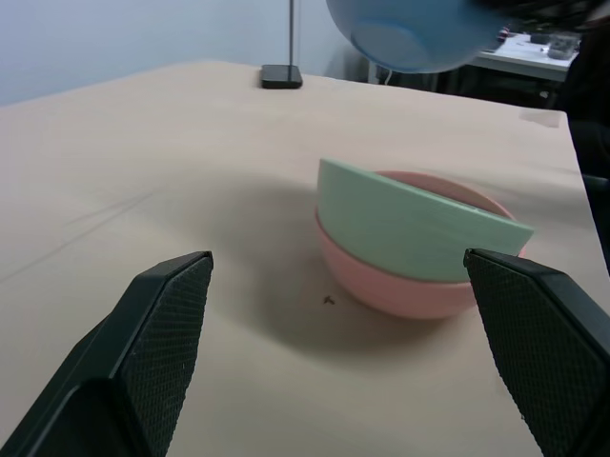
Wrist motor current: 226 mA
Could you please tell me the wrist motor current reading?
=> 226 mA
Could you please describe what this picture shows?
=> A gripper's two dark, textured fingers reach over a pale tabletop toward a pink bowl with a light green piece of dishware resting tilted in it, while a blue object is held above at the top right.
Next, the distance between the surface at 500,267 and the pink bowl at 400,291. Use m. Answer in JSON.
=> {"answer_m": 0.12}
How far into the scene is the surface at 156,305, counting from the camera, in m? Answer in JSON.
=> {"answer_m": 0.07}
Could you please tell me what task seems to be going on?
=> Apparently stacking or sorting dishware
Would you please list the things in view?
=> Pink bowl, light green dish, blue object, pale table, black stand base, gripper fingers
